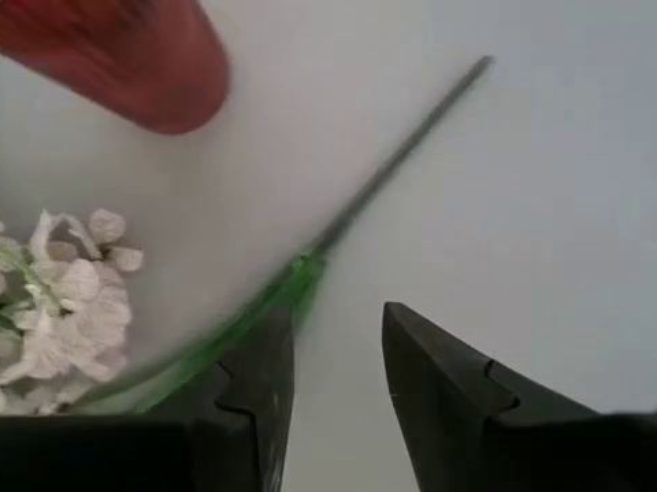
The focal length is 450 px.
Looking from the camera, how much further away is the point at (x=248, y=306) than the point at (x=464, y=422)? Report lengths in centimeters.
Around 11.8 centimetres.
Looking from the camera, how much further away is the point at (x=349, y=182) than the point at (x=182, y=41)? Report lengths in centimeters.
Around 5.2 centimetres.
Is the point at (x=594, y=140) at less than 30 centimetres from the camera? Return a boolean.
True
